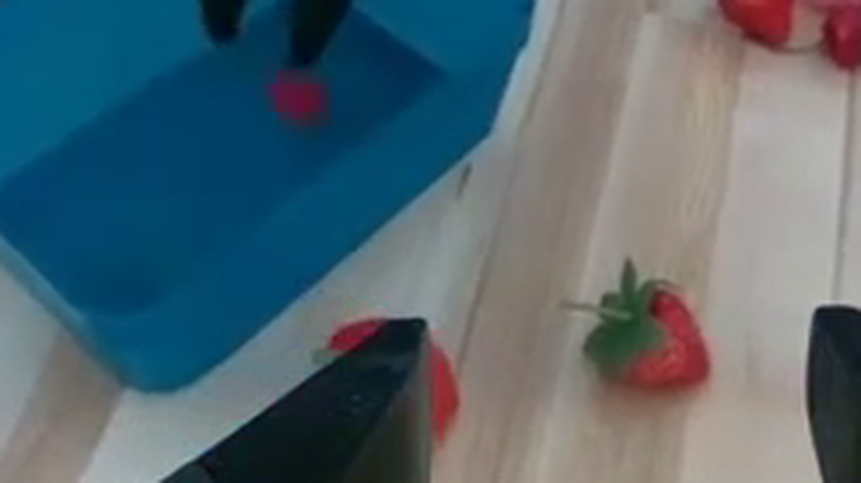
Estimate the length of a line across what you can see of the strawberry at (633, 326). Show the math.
Real size ≈ 3.8 cm
Opposite edges: (605, 294), (683, 384)
Size in pixels = √((683 − 605)² + (384 − 294)²) = 119 px
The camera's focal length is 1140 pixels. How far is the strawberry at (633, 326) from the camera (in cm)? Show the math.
Distance = focal length × real size / size in pixels = 1140 × 3.8 / 119 = 36.4 cm
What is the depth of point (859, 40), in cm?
46.3
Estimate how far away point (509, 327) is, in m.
0.383
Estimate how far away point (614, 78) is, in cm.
45.5
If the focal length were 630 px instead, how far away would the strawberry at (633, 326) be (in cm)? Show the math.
Distance = focal length × real size / size in pixels = 630 × 3.8 / 119 = 20.1 cm
